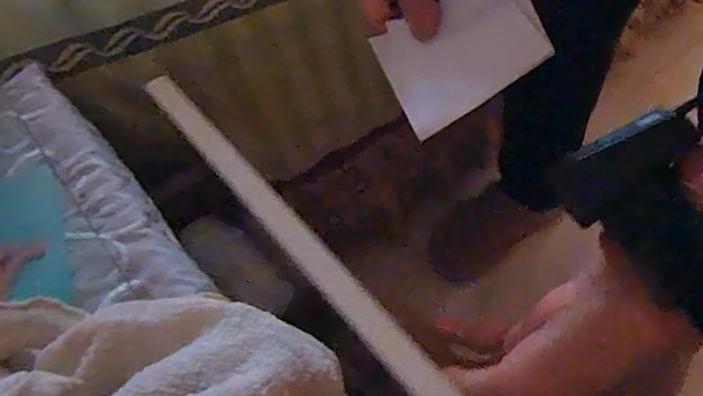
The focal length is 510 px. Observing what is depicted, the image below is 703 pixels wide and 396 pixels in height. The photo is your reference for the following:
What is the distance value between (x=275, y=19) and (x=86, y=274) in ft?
0.857

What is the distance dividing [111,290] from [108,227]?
0.121ft

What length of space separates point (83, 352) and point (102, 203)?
108 mm

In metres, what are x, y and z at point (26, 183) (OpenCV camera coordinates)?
(-0.152, -0.007, 0.281)

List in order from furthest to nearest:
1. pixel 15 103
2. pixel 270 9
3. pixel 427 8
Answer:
pixel 270 9
pixel 15 103
pixel 427 8

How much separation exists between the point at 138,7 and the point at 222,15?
0.054m

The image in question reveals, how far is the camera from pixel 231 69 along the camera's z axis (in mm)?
427

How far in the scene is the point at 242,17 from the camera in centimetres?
41.4

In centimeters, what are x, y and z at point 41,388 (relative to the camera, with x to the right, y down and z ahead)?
(-8.2, 5.2, 15.8)

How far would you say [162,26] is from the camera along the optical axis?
39.0 cm

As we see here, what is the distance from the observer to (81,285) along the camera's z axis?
0.788 feet

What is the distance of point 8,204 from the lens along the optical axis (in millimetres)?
274

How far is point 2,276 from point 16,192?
4.9cm

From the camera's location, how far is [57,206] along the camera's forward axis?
0.270 meters

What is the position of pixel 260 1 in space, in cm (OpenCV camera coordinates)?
(-6.5, -15.2, 41.7)

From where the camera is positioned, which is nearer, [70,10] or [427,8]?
[427,8]

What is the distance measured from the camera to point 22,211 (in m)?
0.272

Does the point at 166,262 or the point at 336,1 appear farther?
the point at 336,1

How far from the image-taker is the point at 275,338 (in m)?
0.179

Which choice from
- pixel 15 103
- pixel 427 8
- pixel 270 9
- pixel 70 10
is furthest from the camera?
pixel 270 9

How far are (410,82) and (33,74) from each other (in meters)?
0.220

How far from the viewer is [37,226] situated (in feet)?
0.863

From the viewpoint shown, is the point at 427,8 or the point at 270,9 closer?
the point at 427,8
